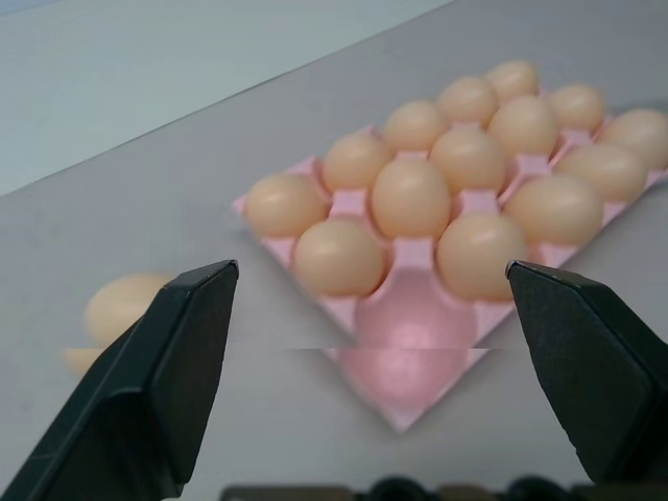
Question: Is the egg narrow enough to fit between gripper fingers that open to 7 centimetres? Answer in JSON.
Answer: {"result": true}

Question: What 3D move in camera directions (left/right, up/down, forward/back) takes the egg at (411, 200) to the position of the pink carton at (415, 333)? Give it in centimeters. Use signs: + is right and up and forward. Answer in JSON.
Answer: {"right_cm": 0.1, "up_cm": -6.0, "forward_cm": -0.6}

